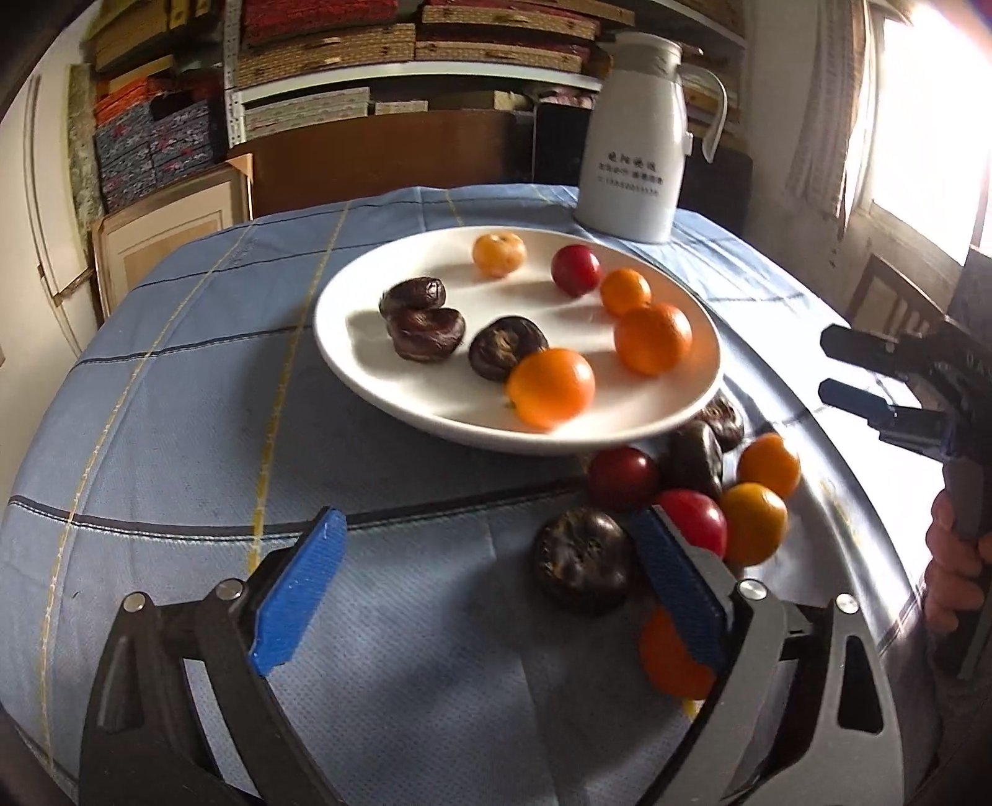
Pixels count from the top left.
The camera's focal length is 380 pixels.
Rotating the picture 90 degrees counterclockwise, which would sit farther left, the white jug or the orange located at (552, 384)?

The white jug

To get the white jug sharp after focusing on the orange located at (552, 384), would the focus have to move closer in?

No

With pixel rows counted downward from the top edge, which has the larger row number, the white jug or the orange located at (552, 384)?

The orange

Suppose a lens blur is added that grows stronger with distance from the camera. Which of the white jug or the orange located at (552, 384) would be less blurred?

The orange

